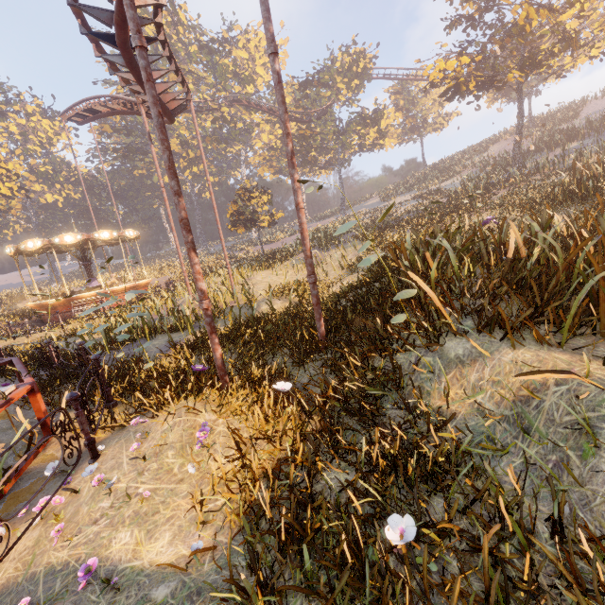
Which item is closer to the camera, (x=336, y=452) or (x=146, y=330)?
(x=336, y=452)

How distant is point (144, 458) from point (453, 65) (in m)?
24.4

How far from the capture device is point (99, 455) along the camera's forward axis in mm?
4344

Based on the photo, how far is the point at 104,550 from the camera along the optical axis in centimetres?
310

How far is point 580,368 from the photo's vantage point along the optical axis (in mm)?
2773

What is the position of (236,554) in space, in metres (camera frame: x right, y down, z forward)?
(-0.62, 2.39, 2.87)

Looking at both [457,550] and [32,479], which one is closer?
[457,550]

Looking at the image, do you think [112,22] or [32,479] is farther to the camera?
[112,22]

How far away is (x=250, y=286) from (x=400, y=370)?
13077 millimetres

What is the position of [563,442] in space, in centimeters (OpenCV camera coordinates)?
(220, 118, 254)

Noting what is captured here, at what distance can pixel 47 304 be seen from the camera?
19.1m

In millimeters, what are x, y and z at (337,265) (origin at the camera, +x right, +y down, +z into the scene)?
(2159, -2274, 18422)

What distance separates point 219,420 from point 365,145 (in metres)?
42.3

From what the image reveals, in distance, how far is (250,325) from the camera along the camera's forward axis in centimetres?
930

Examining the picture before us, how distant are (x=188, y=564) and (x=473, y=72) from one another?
27.8 meters

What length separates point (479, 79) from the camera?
60.6 feet

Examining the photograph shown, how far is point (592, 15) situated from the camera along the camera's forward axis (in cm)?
1688

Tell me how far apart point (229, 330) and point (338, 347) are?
4.52m

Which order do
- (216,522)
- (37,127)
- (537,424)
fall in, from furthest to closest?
1. (37,127)
2. (216,522)
3. (537,424)

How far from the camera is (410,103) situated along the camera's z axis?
4825 cm

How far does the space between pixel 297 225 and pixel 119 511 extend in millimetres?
58316

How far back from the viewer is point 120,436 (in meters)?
4.76

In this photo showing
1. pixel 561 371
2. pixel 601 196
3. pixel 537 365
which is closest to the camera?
pixel 561 371
